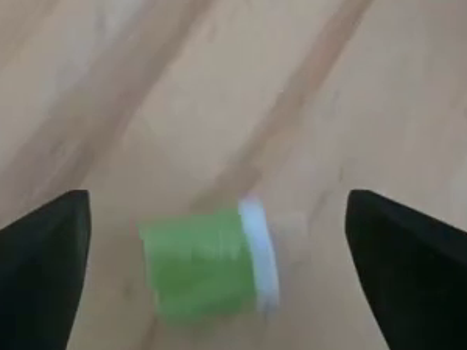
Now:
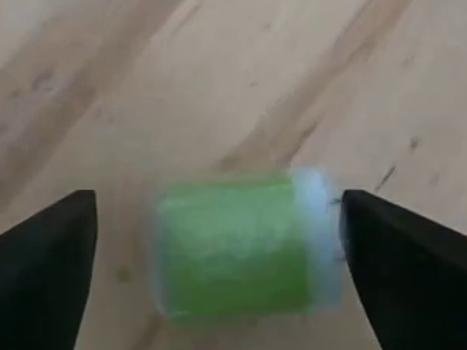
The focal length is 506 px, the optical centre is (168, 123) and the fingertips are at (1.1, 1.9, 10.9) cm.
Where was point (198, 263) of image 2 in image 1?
[177, 274]
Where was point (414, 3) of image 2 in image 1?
[334, 69]
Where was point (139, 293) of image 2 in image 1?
[140, 305]
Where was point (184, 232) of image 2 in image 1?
[168, 255]
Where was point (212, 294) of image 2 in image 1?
[190, 298]
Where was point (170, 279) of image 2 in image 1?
[158, 289]
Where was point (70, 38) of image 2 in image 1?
[76, 116]
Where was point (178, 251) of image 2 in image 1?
[163, 266]
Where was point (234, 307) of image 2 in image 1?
[207, 307]
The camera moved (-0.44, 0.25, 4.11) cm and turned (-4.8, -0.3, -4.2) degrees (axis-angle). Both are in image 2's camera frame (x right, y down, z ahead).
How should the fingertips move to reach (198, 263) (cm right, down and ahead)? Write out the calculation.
Same point in image 1: (177, 274)
Lens distortion: small
Without the rotation = (177, 274) rotated by (4.8, 0.3, 4.2) degrees = (170, 229)
Shift in y = 229 - 263 = -34 px
Pixels from centre = 229 - 123 = 106 px
Depth = (focal length × move down - pixels from centre × move ahead) / shift = (506 × 0.25 - 106 × 4.11) / (-34) = (126.5 - 435.66) / (-34) = -309.16 / (-34) = 9.1 cm
Right of the camera = (x - centre x) × depth / focal length = (198 - 168) × 9.1 / 506 = 0.5 cm
Down from the camera = (y - centre y) × depth / focal length = (263 - 123) × 9.1 / 506 = 2.5 cm
From the fingertips = (right, down, depth) - fingertips = (0.5, 2.5, 9.1) - (1.1, 1.9, 10.9) = (-0.6, 0.6, -1.8) cm
Between the fingers? yes
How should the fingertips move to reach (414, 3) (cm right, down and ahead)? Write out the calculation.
Same point in image 1: (334, 69)
Lens distortion: small
Without the rotation = (334, 69) rotated by (4.8, 0.3, 4.2) degrees = (344, 38)
Shift in x = 344 - 414 = -70 px
Pixels from centre = 344 - 168 = 176 px
Depth = (focal length × move right - pixels from centre × move ahead) / shift = (506 × (-0.44) - 176 × 4.11) / (-70) = (-222.64 - 723.36) / (-70) = -946 / (-70) = 13.5 cm
Right of the camera = (x - centre x) × depth / focal length = (414 - 168) × 13.5 / 506 = 6.6 cm
Down from the camera = (y - centre y) × depth / focal length = (3 - 123) × 13.5 / 506 = -3.2 cm
From the fingertips = (right, down, depth) - fingertips = (6.6, -3.2, 13.5) - (1.1, 1.9, 10.9) = (5.5, -5.1, 2.6) cm
Between the fingers? no
